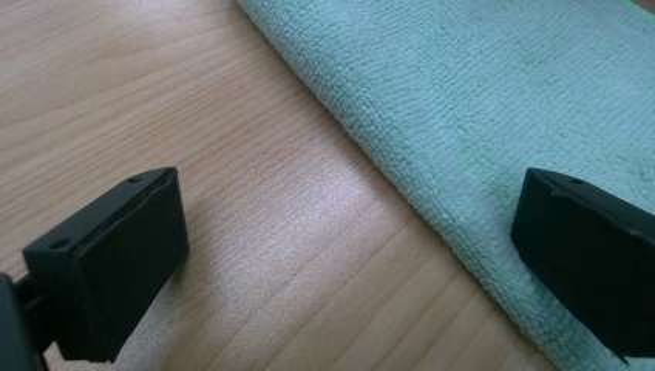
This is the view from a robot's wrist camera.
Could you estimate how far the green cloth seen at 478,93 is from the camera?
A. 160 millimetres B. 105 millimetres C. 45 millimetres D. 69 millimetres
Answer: B
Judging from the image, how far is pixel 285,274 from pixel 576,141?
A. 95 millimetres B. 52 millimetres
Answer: A
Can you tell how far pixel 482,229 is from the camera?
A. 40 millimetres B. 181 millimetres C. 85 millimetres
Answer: C
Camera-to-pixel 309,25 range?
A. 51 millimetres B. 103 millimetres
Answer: B
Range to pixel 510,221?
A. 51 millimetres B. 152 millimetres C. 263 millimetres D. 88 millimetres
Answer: D
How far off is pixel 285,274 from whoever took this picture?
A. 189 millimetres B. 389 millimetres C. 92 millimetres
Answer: C
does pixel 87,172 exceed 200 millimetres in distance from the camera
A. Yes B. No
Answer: B
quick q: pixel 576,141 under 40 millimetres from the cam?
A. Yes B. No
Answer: B
